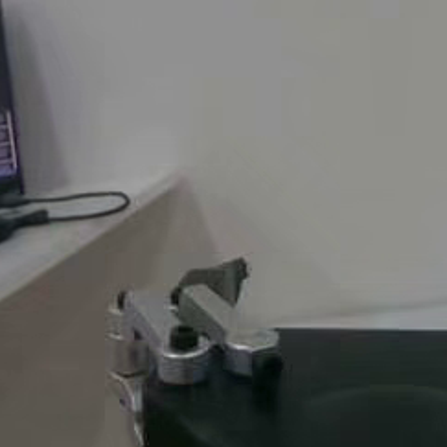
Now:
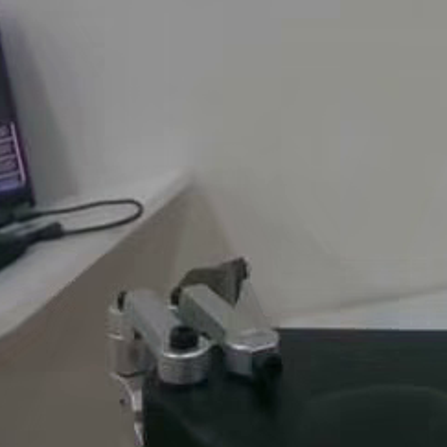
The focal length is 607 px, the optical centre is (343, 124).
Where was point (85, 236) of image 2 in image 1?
[71, 224]
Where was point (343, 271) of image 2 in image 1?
[323, 280]
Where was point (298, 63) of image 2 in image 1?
[294, 71]
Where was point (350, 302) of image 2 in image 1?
[328, 312]
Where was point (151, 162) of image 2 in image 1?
[142, 159]
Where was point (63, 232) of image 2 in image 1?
[49, 219]
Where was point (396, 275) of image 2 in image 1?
[376, 287]
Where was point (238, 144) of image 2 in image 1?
[229, 147]
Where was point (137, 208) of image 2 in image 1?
[124, 200]
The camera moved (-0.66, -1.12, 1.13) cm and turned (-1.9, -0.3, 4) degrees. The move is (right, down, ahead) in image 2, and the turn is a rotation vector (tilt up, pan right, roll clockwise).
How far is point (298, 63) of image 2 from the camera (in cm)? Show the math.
In image 1: (294, 71)
Lens distortion: small
Without the rotation = (294, 71) rotated by (1.9, 0.3, -4) degrees = (293, 54)
Disparity in y = 54 - 63 = -9 px, too small to triangulate
Estimated depth ≈ 67.0 cm
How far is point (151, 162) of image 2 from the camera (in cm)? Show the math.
In image 1: (142, 159)
Lens distortion: small
Without the rotation = (142, 159) rotated by (1.9, 0.3, -4) degrees = (148, 153)
Disparity in y = 153 - 162 = -9 px, too small to triangulate
Estimated depth ≈ 71.7 cm
